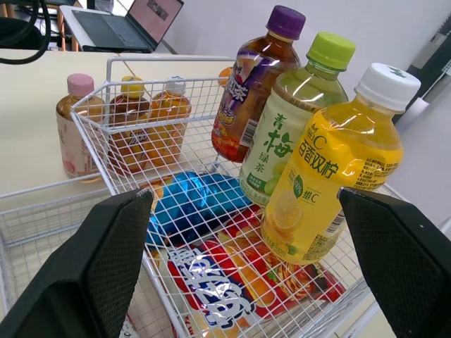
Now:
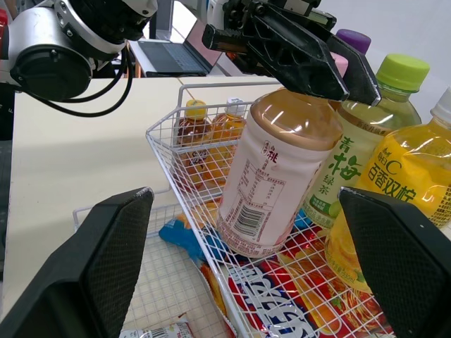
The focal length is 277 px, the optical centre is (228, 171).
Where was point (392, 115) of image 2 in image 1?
[322, 93]
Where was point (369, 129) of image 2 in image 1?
[300, 106]
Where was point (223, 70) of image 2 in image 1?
[169, 48]
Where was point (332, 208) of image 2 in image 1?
[267, 185]
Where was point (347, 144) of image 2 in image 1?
[280, 121]
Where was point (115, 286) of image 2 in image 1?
on the gripper
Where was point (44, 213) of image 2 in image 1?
out of view
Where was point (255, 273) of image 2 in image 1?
[195, 254]
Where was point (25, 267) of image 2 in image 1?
out of view
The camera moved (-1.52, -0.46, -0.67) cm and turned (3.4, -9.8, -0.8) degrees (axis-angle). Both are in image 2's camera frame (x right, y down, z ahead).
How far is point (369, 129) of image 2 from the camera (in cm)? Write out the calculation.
Match in image 1: (300, 106)
Lens distortion: small
Without the rotation = (300, 106) rotated by (-3.4, 9.8, 0.8) degrees = (353, 121)
Shift in x = 353 - 369 = -16 px
Pixels from centre = 353 - 228 = 125 px
Depth = (focal length × move right - pixels from centre × move ahead) / shift = (277 × (-1.52) - 125 × (-0.67)) / (-16) = (-421.04 - (-83.75)) / (-16) = -337.29 / (-16) = 21.1 cm
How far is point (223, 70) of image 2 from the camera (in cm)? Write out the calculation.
Match in image 1: (169, 48)
Lens distortion: small
Without the rotation = (169, 48) rotated by (-3.4, 9.8, 0.8) degrees = (220, 69)
Shift in x = 220 - 223 = -3 px, too small to triangulate
Depth ≈ 105.7 cm
